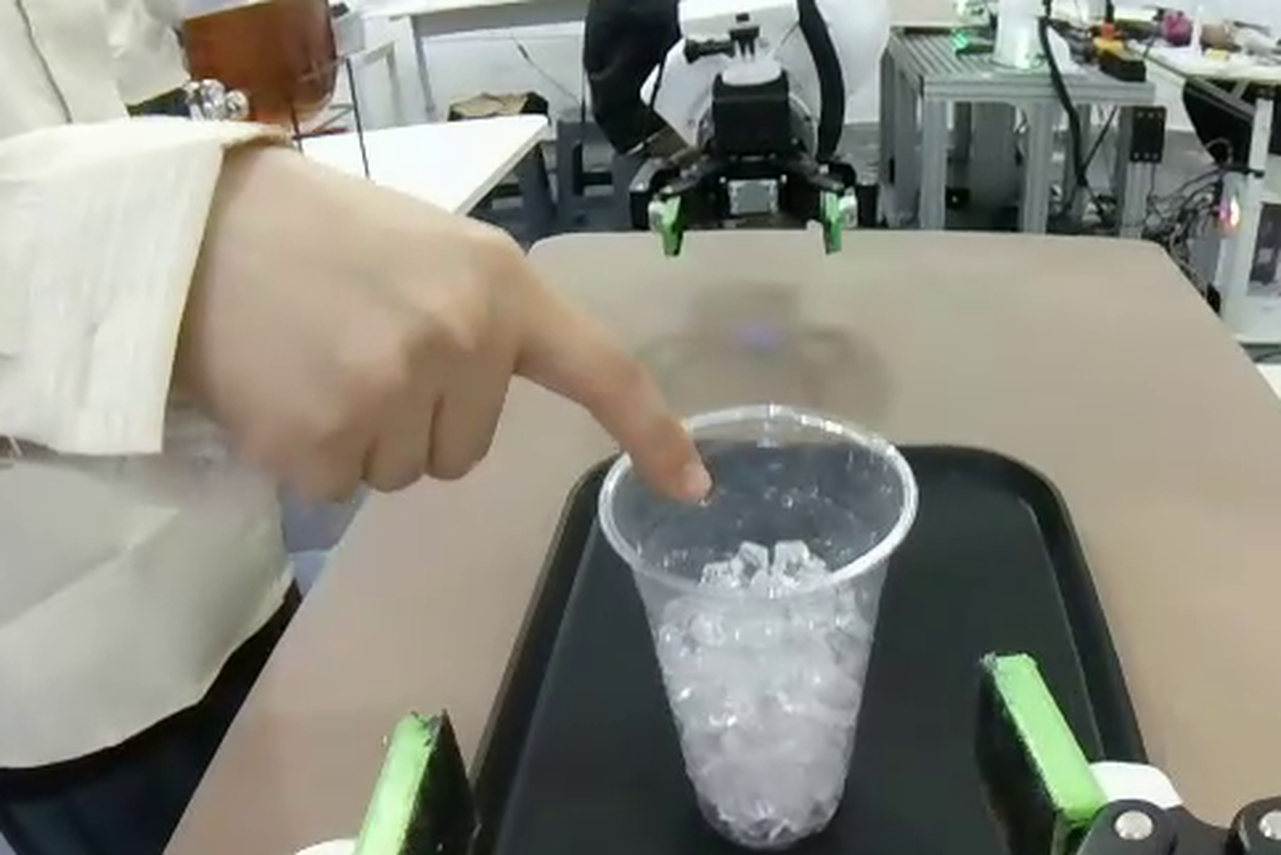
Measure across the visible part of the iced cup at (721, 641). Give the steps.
Real size ~ 13.1 cm
Opposite edges: (688, 771), (783, 407)
Apparent size = sqrt((783 - 688)**2 + (771 - 407)**2) = 376 px
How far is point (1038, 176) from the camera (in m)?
2.293
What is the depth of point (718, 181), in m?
0.579
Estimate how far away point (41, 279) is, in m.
0.195
